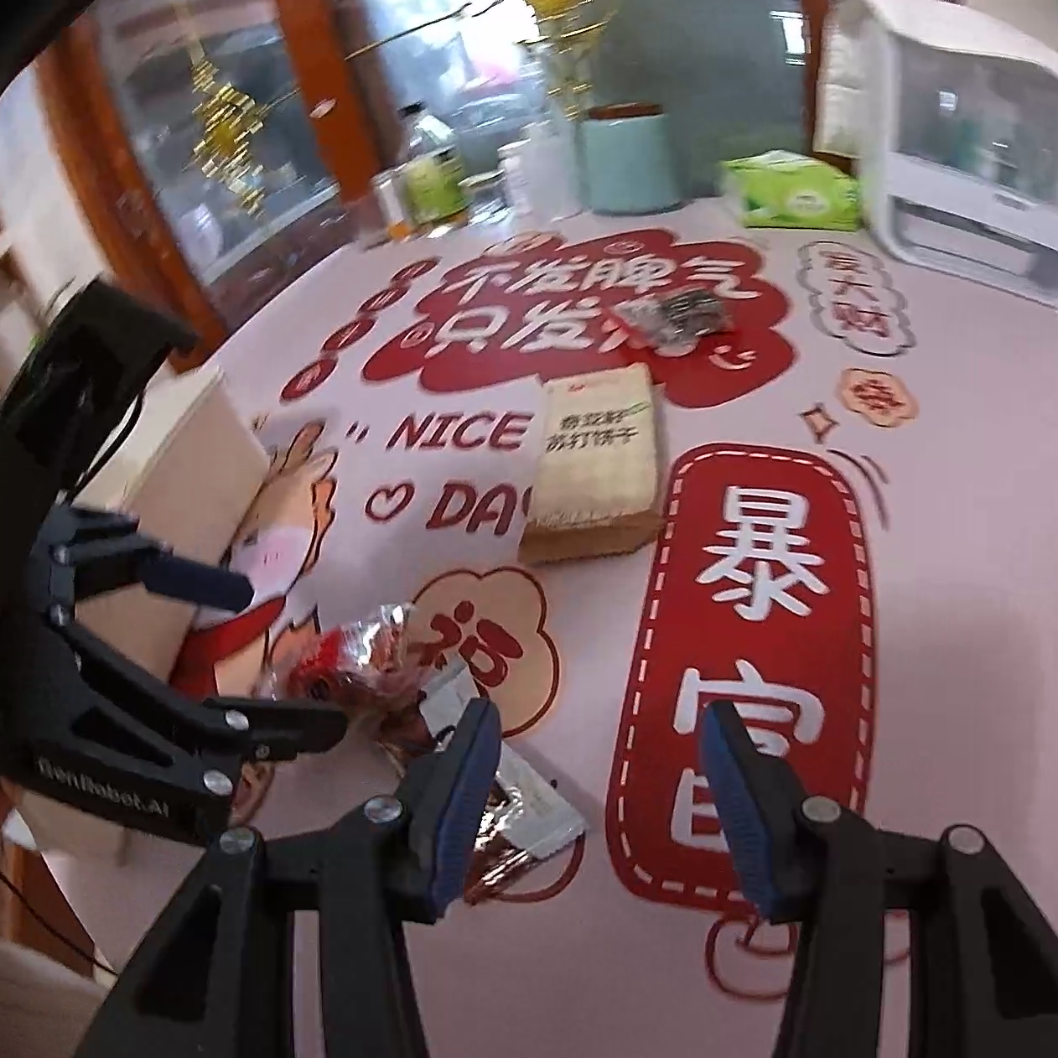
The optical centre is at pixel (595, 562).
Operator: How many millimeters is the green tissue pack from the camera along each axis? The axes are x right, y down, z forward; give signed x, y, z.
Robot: (177, -390, 381)
